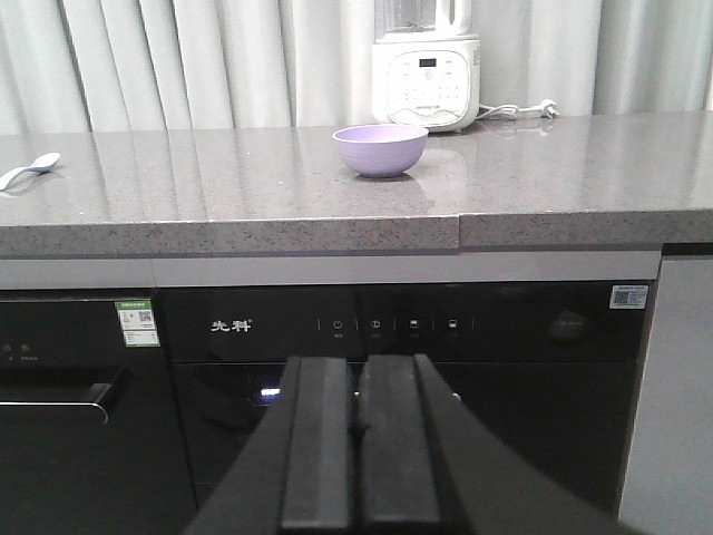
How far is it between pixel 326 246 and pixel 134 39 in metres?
0.840

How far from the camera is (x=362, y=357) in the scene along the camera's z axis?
0.706 meters

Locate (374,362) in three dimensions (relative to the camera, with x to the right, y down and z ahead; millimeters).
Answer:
(4, 23, 113)

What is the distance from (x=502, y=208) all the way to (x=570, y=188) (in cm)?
11.5

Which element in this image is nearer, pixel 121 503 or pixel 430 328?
pixel 430 328

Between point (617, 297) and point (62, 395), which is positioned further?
point (62, 395)

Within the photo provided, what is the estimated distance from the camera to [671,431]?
27.79 inches

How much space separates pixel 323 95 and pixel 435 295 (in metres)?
0.690

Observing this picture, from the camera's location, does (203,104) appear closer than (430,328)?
No

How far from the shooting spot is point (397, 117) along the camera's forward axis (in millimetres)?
1024

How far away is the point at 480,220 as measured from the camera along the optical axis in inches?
24.14

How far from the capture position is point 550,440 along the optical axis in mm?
725

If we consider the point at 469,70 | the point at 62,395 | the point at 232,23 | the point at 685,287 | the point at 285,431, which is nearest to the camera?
the point at 285,431

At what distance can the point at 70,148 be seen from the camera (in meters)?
1.104

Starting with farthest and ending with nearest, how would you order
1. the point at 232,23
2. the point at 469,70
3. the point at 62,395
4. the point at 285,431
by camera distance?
the point at 232,23, the point at 469,70, the point at 62,395, the point at 285,431

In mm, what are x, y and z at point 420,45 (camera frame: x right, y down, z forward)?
(114, -362, 982)

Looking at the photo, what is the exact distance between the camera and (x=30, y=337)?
717 millimetres

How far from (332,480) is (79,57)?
137.7cm

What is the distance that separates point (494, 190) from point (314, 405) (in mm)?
628

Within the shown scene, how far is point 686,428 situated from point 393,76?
2.322ft

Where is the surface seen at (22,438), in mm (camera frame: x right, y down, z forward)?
(-457, 260, 764)

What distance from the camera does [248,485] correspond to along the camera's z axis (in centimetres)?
7.6

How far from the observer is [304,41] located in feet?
3.823
